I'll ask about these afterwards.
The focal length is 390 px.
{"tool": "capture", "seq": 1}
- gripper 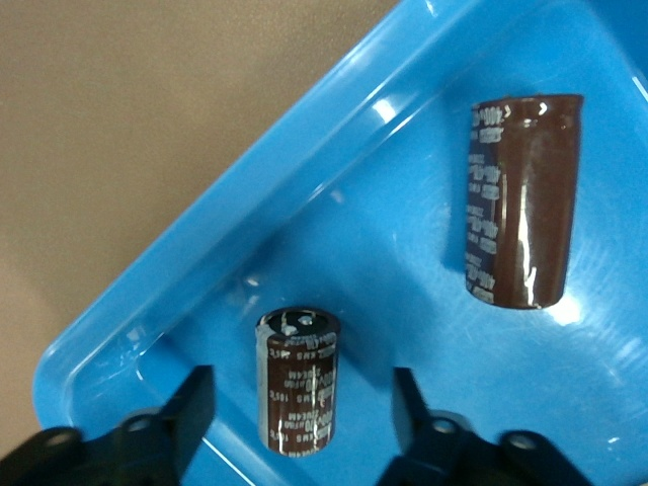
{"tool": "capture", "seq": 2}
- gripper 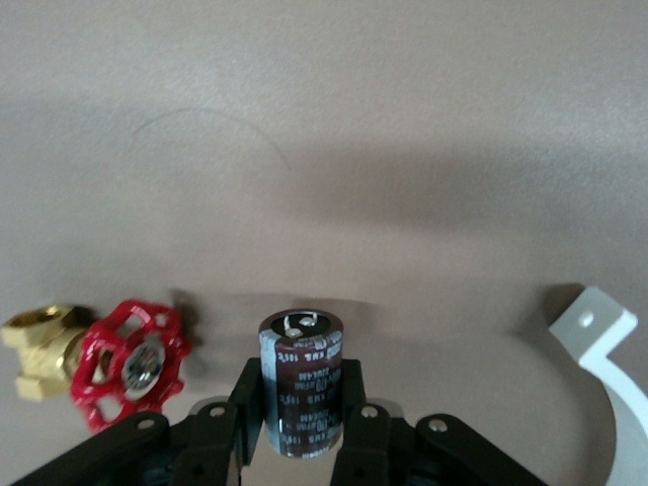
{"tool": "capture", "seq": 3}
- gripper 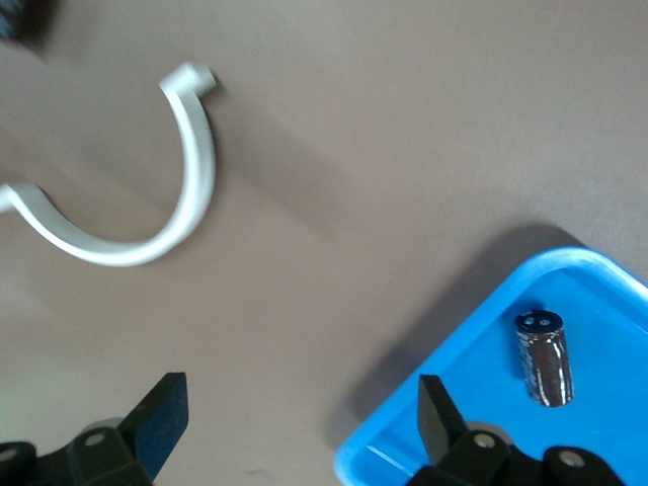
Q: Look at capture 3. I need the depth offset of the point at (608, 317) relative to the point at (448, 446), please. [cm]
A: 15.8 centimeters
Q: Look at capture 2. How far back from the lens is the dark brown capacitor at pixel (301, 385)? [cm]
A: 12.9 centimeters
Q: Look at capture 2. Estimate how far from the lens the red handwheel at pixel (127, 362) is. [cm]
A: 14.3 centimeters
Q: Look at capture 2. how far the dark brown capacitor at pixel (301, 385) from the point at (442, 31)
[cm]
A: 13.4 centimeters
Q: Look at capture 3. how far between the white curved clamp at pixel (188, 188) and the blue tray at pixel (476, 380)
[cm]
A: 25.6 centimeters
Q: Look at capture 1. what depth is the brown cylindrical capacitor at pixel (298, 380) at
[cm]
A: 12.9 centimeters
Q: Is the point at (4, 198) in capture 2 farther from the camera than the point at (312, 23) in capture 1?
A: Yes
